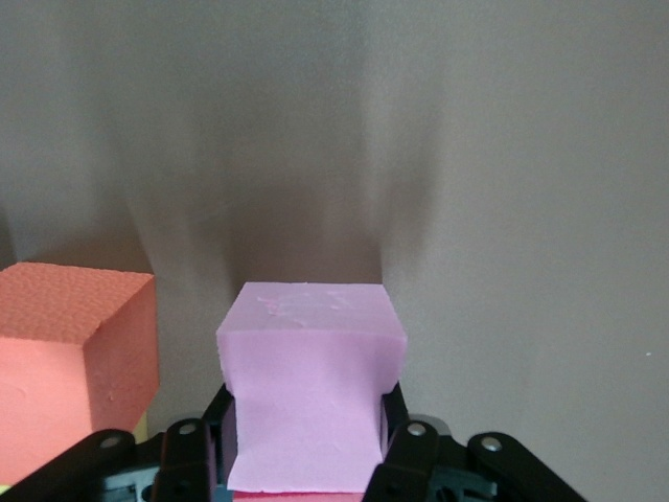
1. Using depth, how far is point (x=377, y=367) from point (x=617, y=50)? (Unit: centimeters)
About 15.5cm.
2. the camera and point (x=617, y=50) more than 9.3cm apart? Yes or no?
Yes.
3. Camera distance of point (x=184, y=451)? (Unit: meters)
About 0.103m.
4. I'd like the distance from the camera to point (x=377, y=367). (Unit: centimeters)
About 13.6cm.
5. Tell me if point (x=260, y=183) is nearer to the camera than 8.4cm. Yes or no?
No.
